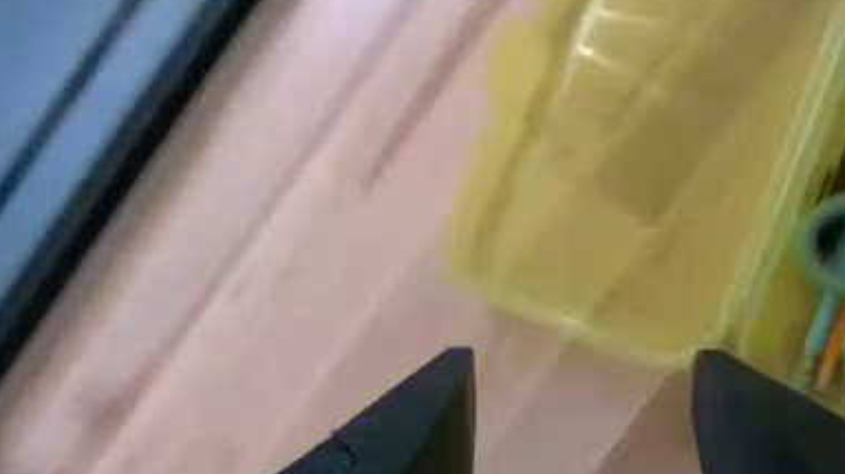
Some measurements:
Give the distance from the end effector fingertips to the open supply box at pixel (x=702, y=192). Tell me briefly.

21.8 cm from the fingertips.

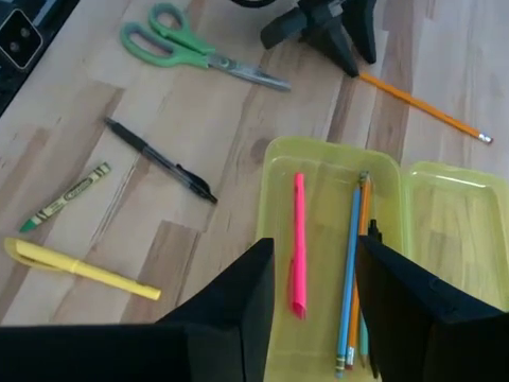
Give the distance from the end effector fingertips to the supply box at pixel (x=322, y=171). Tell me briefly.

25.7 cm from the fingertips.

